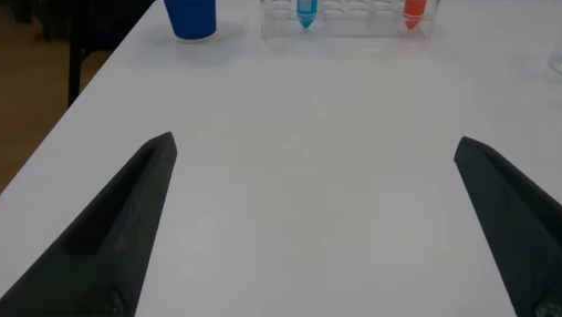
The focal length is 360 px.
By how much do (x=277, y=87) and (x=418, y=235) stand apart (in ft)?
0.757

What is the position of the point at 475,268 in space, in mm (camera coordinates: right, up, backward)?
(135, -76, -245)

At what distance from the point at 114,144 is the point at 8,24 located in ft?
8.893

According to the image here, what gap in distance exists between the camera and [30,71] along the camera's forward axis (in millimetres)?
1904

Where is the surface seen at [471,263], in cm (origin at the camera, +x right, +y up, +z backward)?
(13.4, -7.3, -24.7)

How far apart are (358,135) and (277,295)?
180mm

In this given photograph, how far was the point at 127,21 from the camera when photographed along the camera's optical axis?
1253mm

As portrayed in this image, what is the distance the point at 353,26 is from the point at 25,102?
1.771 m

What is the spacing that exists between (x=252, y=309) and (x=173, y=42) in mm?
397

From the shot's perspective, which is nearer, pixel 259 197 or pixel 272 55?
pixel 259 197

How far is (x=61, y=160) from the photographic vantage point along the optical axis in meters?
0.329

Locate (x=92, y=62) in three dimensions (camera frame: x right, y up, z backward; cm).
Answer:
(-96.9, 49.2, -184.0)

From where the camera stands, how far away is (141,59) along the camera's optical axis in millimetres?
465

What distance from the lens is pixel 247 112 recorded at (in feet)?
1.240

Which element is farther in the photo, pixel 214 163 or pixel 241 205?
pixel 214 163

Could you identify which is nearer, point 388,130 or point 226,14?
point 388,130

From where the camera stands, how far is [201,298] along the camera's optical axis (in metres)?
0.232

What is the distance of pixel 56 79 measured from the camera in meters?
1.844

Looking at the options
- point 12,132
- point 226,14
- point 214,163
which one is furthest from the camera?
point 12,132

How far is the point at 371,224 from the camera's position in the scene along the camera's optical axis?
0.272 metres

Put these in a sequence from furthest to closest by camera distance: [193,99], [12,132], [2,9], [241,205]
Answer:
[2,9], [12,132], [193,99], [241,205]

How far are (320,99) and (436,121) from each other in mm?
124

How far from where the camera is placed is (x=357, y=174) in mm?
312
